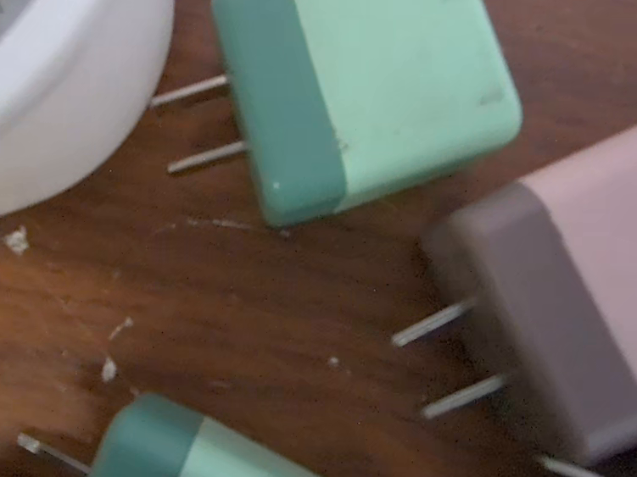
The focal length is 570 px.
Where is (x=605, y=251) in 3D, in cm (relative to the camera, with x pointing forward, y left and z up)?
(11.2, -4.8, -0.2)

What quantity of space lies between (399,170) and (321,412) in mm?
51

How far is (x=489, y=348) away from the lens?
120 millimetres

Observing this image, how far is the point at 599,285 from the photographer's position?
0.111 metres

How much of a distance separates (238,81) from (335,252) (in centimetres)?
4.4

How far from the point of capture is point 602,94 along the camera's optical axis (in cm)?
14.6

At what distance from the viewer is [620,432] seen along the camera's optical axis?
0.107 m

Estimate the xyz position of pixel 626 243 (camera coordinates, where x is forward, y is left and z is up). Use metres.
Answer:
(0.113, -0.051, 0.000)

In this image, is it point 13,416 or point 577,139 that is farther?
point 577,139

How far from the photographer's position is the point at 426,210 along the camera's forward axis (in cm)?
13.7

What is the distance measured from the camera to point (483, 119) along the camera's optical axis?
11.3 centimetres

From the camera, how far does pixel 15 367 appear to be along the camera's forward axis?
120 millimetres

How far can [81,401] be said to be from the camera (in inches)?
4.77

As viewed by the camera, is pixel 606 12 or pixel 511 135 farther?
pixel 606 12

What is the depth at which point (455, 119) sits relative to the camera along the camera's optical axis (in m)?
0.113

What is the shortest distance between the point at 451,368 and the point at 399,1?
0.072 meters

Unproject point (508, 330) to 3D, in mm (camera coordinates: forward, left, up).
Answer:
(110, -31, -15)

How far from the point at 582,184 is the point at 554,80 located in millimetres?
41

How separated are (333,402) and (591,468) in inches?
1.89
